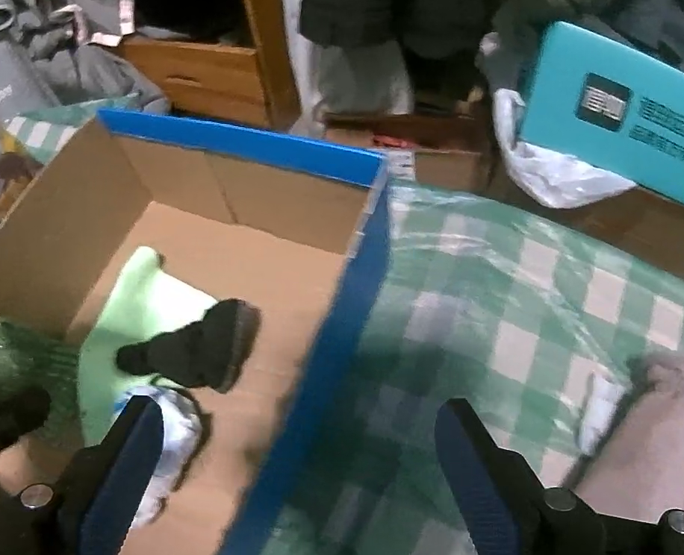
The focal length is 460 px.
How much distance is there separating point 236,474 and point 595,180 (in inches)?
16.81

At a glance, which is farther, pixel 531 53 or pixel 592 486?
pixel 531 53

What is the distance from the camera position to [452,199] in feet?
1.095

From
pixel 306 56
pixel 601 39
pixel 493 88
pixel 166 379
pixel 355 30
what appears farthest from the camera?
pixel 306 56

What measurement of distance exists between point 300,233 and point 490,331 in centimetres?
14.8

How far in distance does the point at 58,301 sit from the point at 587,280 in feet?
1.300

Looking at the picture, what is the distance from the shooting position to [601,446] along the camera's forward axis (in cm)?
25.1

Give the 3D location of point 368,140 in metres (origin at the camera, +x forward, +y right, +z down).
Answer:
(0.757, 0.047, -0.232)

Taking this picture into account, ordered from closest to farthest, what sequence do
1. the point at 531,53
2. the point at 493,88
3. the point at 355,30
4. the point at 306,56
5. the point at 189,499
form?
the point at 189,499, the point at 531,53, the point at 355,30, the point at 493,88, the point at 306,56

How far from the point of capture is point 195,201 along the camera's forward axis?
344mm

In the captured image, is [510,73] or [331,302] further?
[510,73]

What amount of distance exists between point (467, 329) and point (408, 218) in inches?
3.75

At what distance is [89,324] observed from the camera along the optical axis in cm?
32.3

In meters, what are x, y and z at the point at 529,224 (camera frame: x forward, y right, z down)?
(0.319, 0.138, -0.039)

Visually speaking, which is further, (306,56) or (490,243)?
(306,56)

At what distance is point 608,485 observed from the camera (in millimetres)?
210

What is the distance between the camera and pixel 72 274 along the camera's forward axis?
0.314 metres

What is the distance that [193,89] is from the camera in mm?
839

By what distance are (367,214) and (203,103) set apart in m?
0.792

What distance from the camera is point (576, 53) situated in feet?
1.181

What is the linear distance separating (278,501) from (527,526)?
0.598ft

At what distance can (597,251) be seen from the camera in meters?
0.308

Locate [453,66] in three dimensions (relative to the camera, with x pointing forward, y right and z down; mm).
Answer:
(761, 209, -382)
